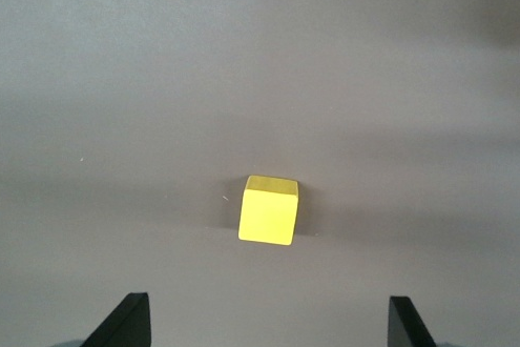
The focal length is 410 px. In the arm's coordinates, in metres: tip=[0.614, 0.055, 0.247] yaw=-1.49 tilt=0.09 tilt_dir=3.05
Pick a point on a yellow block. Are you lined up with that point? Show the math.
Yellow block: at (270, 198)
Where the gripper would land: (290, 167)
Error right in the picture ≈ -0.016 m
Error up in the picture ≈ -0.017 m
Picture right, in the arm's axes = (cos(yaw), sin(yaw)) = (cos(-1.49), sin(-1.49)) = (0.081, -0.997)
Picture up, in the arm's axes = (-sin(yaw), cos(yaw)) = (0.997, 0.081)
Move = error right × picture right + error up × picture up = -0.016 × (0.081, -0.997) + (-0.017) × (0.997, 0.081) = (-0.018, 0.015) m
Goal = tip + move = (0.614, 0.055) + (-0.018, 0.015) = (0.596, 0.070) m
Distance to move = √((-0.018)² + 0.015²) = 0.023 m
Lined up (within 0.02 m)? 0.023 ≥ 0.02, so no
